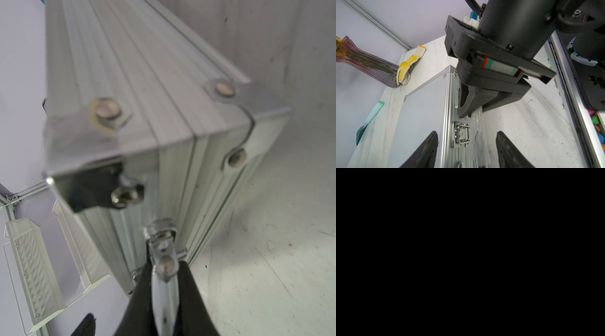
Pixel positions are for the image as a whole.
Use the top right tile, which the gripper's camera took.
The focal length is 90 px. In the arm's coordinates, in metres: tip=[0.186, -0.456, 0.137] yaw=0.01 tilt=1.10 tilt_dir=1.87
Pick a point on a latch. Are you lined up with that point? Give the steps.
Latch: pixel (461, 134)
Spot straight below the gripper: (498, 140)
Offset right in the image ≈ -0.023 m
Offset up in the image ≈ 0.003 m
Image right, in the arm's axes = (cos(yaw), sin(yaw)) = (cos(0.01), sin(0.01)) = (1.000, 0.010)
Image up, in the arm's axes = (-sin(yaw), cos(yaw)) = (-0.010, 1.000)
Move = offset right · image right + offset up · image up = -0.023 · (1.000, 0.010) + 0.003 · (-0.010, 1.000) = (-0.023, 0.003) m
Goal = tip + move = (0.186, -0.456) + (-0.023, 0.003) = (0.163, -0.453) m
Length of the move = √((-0.023)² + 0.003²) = 0.023 m
Lined up (within 0.02 m)? 0.023 ≥ 0.02, so no
